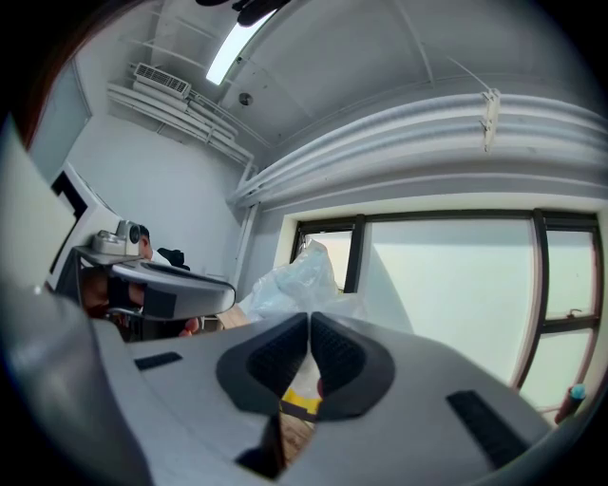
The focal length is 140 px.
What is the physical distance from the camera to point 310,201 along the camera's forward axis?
161.9cm

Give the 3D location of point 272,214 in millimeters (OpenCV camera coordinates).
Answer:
(-538, -413, 2126)

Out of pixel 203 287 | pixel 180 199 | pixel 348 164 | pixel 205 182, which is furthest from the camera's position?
pixel 205 182

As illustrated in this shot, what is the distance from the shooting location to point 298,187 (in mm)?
1526

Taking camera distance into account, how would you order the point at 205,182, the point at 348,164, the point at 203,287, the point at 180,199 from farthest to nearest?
the point at 205,182, the point at 180,199, the point at 348,164, the point at 203,287

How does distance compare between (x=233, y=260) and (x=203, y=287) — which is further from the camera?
(x=233, y=260)

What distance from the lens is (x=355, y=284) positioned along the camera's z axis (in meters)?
1.29

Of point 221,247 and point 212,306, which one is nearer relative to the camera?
point 212,306

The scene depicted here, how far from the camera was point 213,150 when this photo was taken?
193.7 cm

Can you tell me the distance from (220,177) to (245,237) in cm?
114.1

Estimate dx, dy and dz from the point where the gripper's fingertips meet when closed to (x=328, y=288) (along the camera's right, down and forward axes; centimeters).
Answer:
(2.4, -1.4, 0.9)

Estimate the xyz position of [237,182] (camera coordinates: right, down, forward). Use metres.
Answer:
(-1.264, -1.050, 2.314)

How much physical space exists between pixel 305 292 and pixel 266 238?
2.00 meters

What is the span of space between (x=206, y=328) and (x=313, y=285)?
240.1 cm

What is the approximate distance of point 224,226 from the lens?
7.209 ft

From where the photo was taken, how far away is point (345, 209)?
1.38 meters

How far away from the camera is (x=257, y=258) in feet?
6.72

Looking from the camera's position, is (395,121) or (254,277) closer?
(395,121)

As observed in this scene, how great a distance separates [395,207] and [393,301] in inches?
32.25

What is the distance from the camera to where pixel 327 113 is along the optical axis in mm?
1637

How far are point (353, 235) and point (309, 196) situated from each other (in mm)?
697

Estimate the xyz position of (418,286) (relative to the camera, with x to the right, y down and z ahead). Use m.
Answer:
(0.915, 0.373, 0.978)

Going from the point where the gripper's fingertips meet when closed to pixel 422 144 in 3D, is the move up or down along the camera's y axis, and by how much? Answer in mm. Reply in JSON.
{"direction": "up", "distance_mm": 645}

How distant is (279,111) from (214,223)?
80.12 inches

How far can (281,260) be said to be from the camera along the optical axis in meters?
1.83

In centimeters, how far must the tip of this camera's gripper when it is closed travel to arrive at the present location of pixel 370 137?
112.7

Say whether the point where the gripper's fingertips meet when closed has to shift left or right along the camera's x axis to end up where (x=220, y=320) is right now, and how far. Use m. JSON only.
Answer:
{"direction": "left", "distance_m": 0.544}
